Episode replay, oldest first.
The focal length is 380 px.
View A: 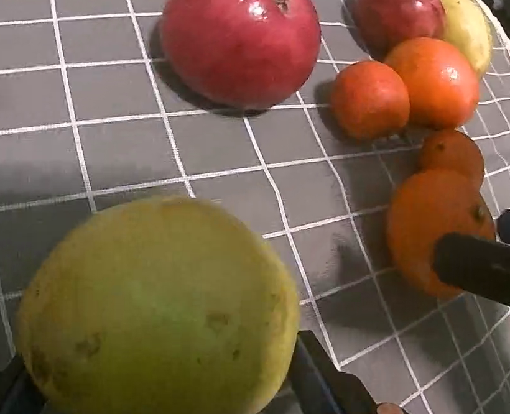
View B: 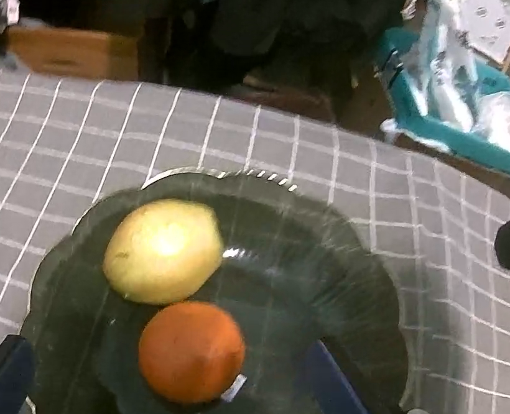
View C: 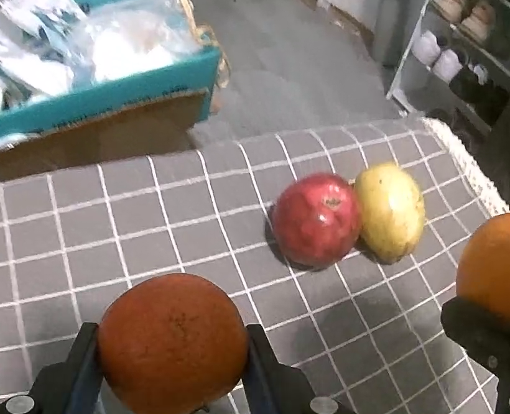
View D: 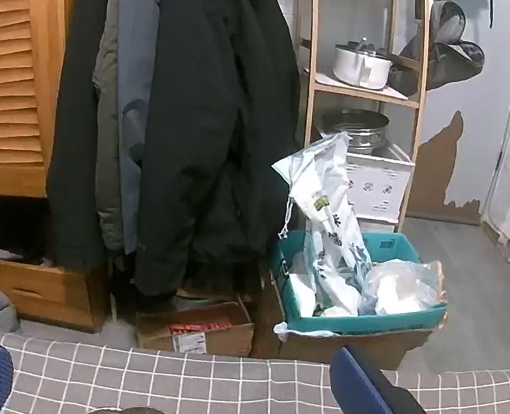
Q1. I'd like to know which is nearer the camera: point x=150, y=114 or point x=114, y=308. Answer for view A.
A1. Looking at point x=150, y=114 and point x=114, y=308, what sits nearer the lens is point x=114, y=308.

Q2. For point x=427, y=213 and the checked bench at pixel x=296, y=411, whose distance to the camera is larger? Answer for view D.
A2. Seen from the camera, of point x=427, y=213 and the checked bench at pixel x=296, y=411 the further one is point x=427, y=213.

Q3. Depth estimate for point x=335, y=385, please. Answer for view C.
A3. Point x=335, y=385 is at a depth of 24.7 cm.

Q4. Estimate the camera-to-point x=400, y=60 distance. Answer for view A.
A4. The estimated depth of point x=400, y=60 from the camera is 20.2 cm.

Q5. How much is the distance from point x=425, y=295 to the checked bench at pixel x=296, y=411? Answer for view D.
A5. In the real scene, point x=425, y=295 and the checked bench at pixel x=296, y=411 are separated by 42.3 cm, point to point.

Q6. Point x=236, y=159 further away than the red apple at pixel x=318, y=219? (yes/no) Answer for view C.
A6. Yes

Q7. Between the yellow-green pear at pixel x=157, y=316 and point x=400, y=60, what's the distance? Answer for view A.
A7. The yellow-green pear at pixel x=157, y=316 and point x=400, y=60 are 20.1 cm apart.

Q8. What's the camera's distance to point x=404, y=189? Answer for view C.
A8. Measured from the camera, point x=404, y=189 is 28.9 cm away.

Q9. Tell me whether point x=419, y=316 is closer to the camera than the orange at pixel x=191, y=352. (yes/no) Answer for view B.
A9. No

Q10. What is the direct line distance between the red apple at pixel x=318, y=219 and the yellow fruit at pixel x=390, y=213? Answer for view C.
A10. Measured point to point, the red apple at pixel x=318, y=219 and the yellow fruit at pixel x=390, y=213 are 6.8 cm apart.

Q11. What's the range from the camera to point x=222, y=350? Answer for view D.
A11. The depth of point x=222, y=350 is 84.8 cm.

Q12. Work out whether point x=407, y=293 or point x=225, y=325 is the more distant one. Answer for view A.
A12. Between point x=407, y=293 and point x=225, y=325, the more distant from the lens is point x=407, y=293.

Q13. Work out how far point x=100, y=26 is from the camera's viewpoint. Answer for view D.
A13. Point x=100, y=26 has a depth from the camera of 59.0 cm.

